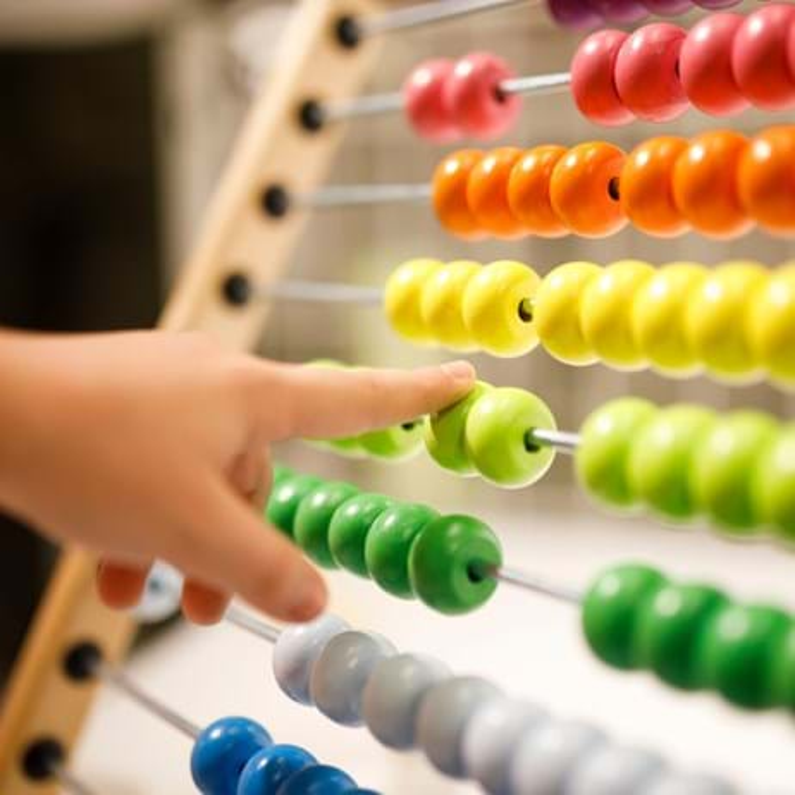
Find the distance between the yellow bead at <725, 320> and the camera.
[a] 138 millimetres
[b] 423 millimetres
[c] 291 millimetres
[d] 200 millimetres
[b]
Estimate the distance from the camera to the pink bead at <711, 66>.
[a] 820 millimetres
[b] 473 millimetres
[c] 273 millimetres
[b]
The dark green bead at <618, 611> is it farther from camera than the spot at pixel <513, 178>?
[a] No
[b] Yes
[a]
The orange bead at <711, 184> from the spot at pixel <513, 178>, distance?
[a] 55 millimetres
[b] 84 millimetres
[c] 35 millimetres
[b]
